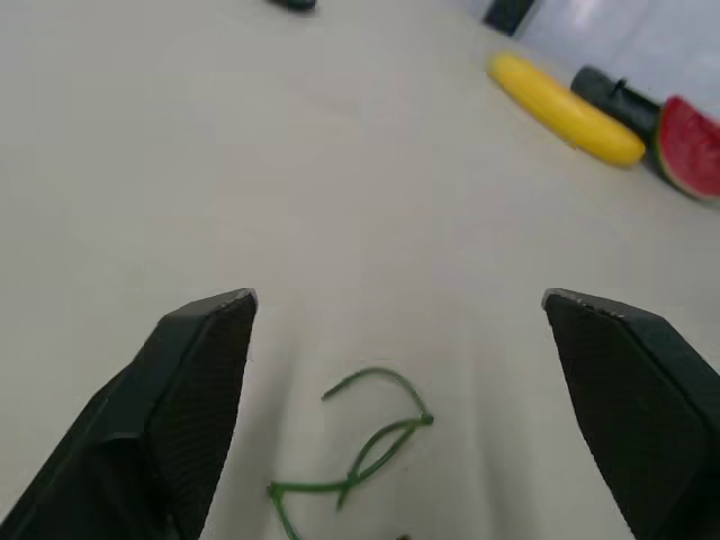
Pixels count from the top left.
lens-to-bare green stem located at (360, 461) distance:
13.3 cm
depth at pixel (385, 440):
14.0 cm
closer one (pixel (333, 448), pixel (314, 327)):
pixel (333, 448)
